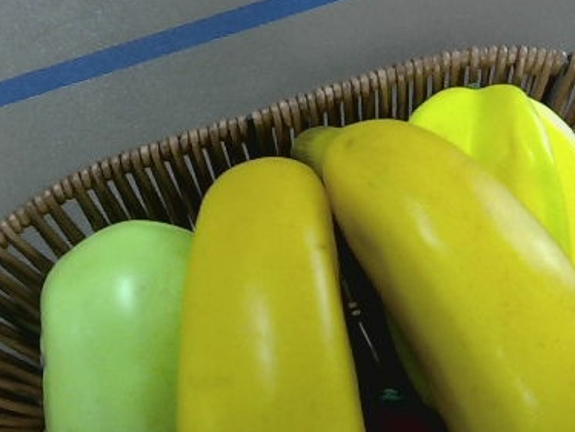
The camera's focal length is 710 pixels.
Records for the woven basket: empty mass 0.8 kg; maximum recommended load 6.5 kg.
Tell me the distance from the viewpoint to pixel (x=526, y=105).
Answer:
0.206 meters
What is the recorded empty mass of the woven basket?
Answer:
The recorded empty mass of the woven basket is 0.8 kg.
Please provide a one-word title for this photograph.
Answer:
Produce
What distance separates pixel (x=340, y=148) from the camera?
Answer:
0.182 meters
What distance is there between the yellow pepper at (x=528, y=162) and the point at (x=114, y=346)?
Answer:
0.121 meters
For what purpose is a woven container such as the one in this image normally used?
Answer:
Holding or carrying items
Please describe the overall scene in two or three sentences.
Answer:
A brown woven basket holds several smooth, glossy items resembling fruit or vegetables. Two are elongated and deep yellow, one at the left is pale green, and a brighter yellow, ridged one sits at the upper right. The basket rests on a grey surface marked with a blue stripe.
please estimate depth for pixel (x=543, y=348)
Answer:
0.149 meters
